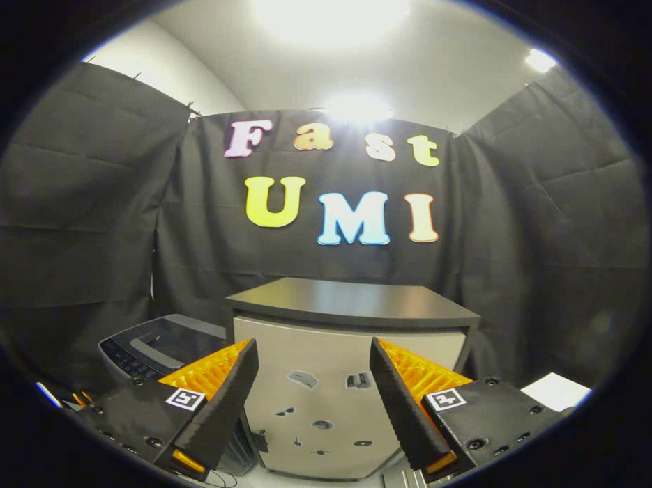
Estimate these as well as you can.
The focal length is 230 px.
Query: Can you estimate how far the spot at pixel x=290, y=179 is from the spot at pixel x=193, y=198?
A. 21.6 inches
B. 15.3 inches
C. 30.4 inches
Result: A.
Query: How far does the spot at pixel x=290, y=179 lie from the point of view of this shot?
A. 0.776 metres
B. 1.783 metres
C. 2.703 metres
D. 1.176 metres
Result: D.
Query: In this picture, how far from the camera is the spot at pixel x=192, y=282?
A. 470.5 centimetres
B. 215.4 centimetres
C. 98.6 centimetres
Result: C.
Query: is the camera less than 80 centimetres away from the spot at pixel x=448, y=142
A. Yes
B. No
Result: B.
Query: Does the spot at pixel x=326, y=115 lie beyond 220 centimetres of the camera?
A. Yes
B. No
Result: B.
